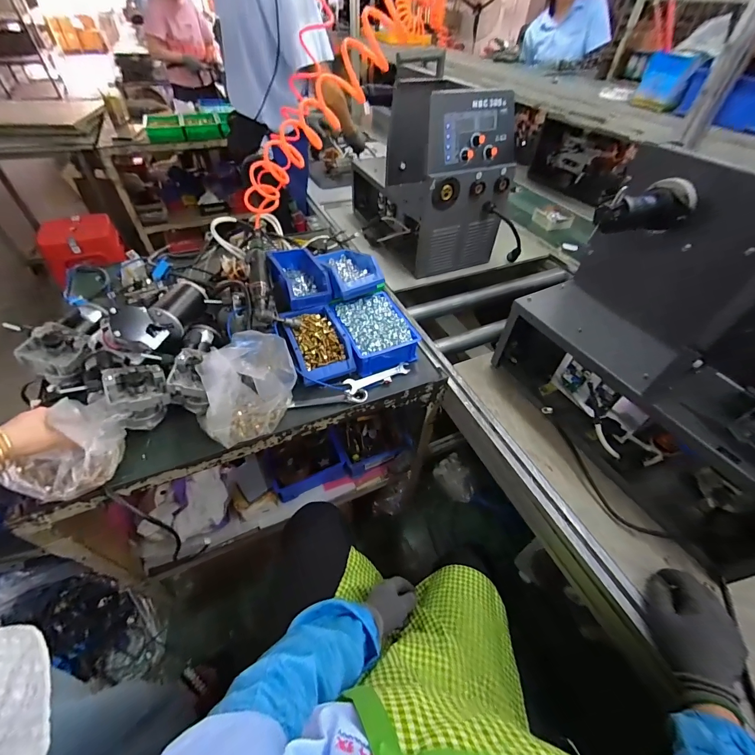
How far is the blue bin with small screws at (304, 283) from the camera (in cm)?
80.2
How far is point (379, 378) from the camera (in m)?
0.745
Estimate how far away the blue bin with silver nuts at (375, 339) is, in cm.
79.6
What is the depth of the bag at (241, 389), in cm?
60.1
